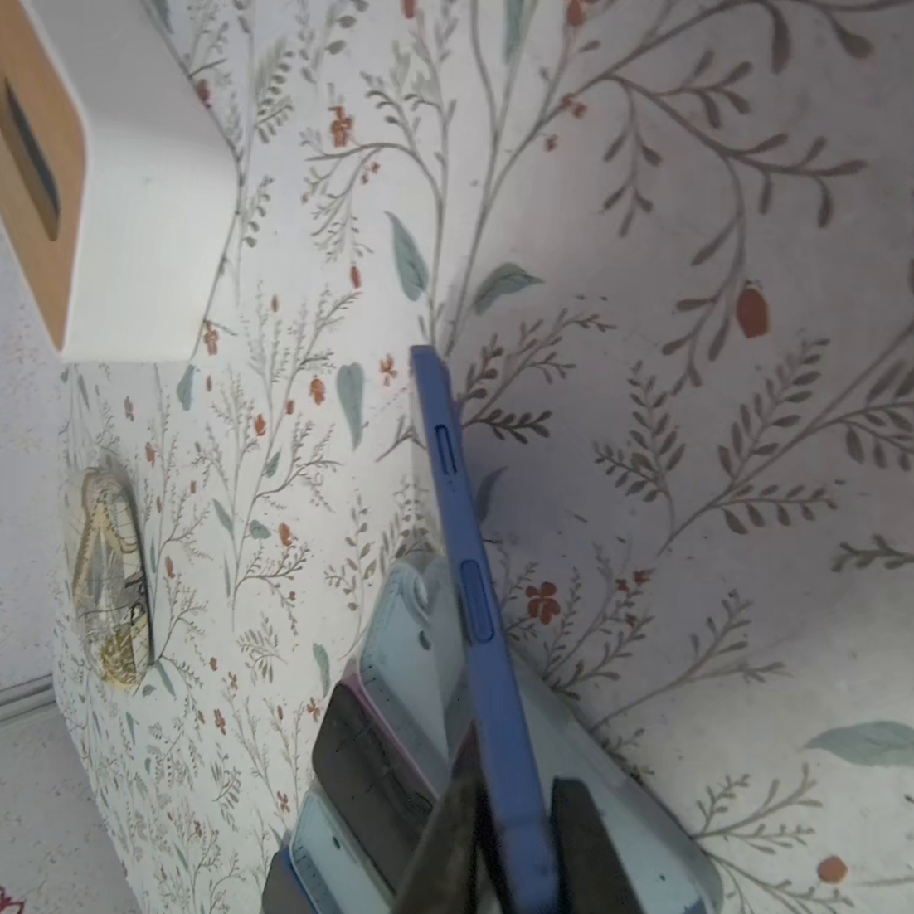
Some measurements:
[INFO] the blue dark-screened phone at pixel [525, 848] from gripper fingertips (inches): 0.9
